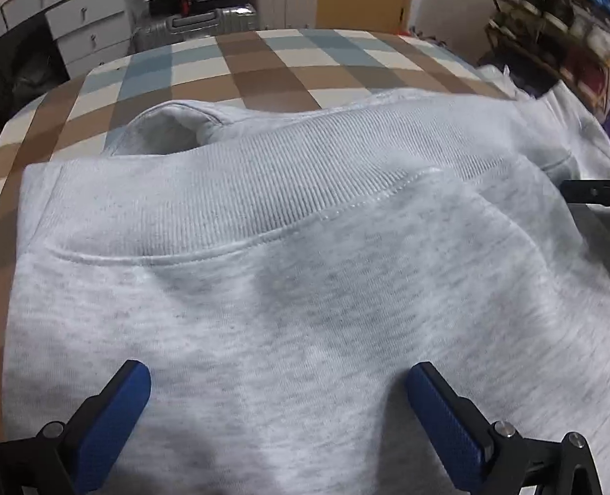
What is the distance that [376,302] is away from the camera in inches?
4.11

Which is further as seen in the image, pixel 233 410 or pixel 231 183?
pixel 231 183

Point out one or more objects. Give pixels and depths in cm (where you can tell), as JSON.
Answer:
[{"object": "silver suitcase", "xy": [199, 23], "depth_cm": 80.0}, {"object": "light grey sweatshirt", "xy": [278, 264], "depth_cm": 10.9}, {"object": "cluttered shelf rack", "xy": [561, 26]}]

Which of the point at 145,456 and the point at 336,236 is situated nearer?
the point at 145,456

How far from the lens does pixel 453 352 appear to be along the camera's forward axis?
10.0 cm

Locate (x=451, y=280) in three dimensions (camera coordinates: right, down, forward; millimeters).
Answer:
(58, 12, 109)

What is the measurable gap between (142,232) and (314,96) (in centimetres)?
19.0

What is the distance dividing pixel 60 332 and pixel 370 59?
0.390 meters

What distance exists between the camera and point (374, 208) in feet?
0.381

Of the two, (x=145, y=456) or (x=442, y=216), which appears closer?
(x=145, y=456)

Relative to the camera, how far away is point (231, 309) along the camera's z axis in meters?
0.105

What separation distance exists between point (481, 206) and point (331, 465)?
12.0 centimetres

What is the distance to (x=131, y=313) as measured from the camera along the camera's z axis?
3.91 inches

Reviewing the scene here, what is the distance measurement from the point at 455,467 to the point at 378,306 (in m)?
0.062

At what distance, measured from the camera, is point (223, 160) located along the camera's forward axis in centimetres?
13.0

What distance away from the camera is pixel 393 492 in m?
0.078

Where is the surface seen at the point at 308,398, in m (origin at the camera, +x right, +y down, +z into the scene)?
(0.002, 0.050, 0.092)

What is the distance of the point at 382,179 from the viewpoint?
0.399 ft
